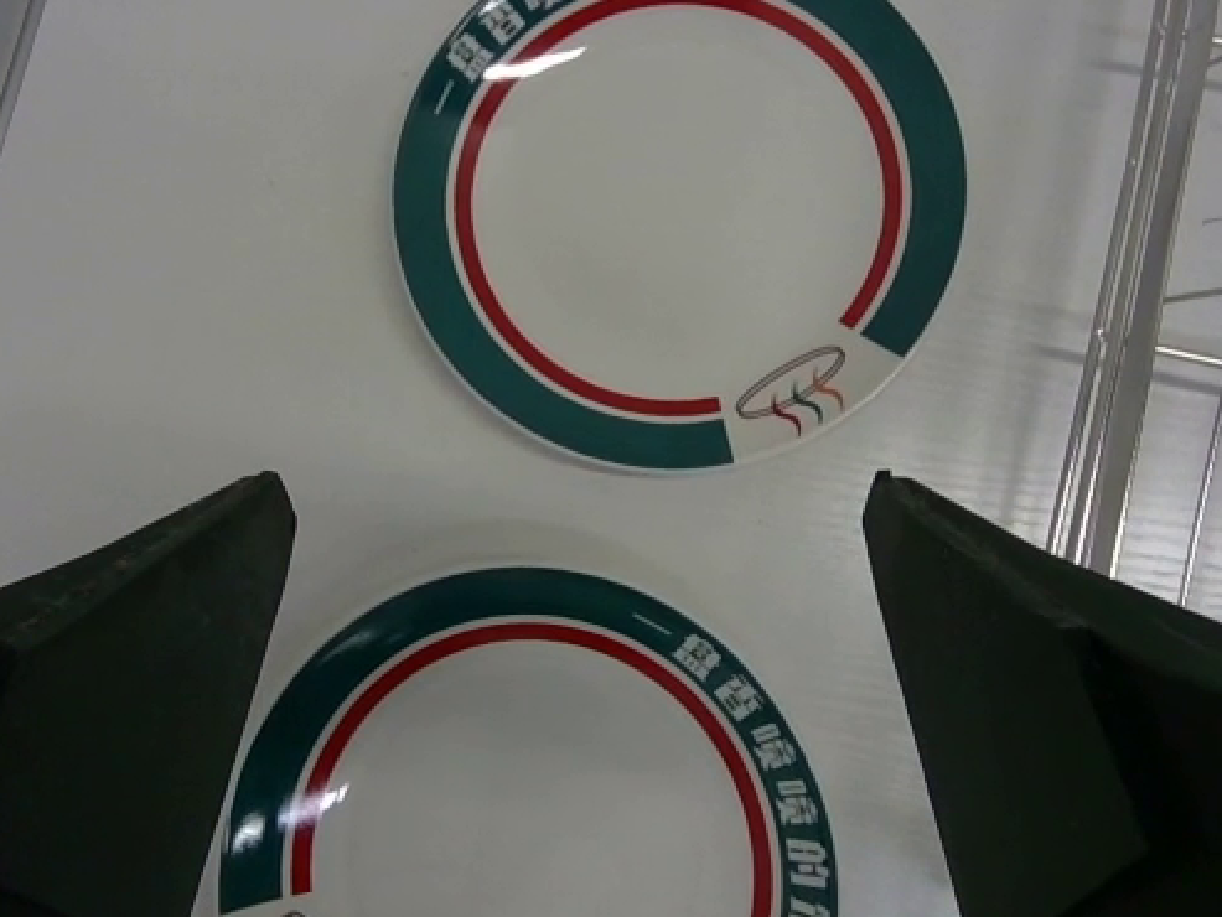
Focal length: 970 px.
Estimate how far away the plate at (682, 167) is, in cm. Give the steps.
Actual size ≈ 20.2 cm
Edges: (395, 195), (962, 195)
Size in the image = 962 - 395 = 567 px
Distance from the camera = focal length · actual size / size in the image = 970 · 20.2 / 567 = 34.6 cm
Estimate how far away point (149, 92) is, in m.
0.384
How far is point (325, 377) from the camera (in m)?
0.356
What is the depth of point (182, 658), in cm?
11.1
